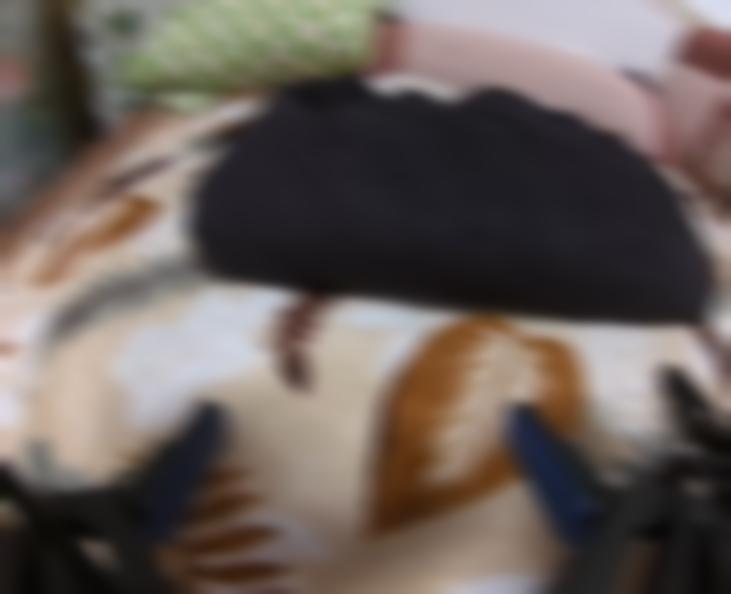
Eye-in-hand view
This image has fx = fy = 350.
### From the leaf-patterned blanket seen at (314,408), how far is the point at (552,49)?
900 mm

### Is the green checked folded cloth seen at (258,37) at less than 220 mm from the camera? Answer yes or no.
No

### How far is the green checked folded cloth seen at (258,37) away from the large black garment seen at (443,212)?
556 mm

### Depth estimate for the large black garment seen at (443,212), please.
192 mm

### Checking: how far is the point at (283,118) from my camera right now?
232 mm

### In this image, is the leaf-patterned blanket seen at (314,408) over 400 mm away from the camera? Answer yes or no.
No

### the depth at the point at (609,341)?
218 mm

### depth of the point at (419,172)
201 mm

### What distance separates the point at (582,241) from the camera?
191 mm

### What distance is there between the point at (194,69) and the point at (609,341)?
771 mm

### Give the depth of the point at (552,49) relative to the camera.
578 mm

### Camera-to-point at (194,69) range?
512 mm

